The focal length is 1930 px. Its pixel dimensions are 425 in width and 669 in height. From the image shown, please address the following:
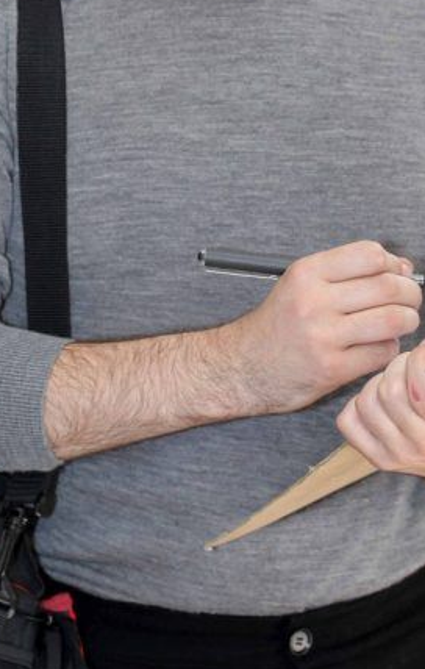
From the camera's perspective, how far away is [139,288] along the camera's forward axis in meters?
1.47

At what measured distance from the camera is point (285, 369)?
130 cm

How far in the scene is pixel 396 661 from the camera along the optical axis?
1550mm

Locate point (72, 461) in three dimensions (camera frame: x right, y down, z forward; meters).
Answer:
(-0.11, 0.10, 1.52)

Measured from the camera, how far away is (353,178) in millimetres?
1507

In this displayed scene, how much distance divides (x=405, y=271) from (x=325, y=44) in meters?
0.30

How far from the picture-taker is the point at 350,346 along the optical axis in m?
1.29

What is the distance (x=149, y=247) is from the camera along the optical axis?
147 centimetres

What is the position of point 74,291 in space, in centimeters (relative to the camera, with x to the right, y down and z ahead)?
(-11, -3, 148)

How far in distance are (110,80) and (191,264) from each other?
155mm

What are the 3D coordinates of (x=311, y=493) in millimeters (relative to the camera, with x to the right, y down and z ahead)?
(71, 112, 1389)

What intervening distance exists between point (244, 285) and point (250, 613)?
0.82 feet

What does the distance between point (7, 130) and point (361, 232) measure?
29 centimetres

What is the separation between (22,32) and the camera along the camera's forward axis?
1442mm

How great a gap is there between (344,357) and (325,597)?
293 mm

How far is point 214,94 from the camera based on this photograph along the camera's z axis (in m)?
1.48

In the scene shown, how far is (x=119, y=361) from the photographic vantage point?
53.6 inches

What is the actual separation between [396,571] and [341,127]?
359mm
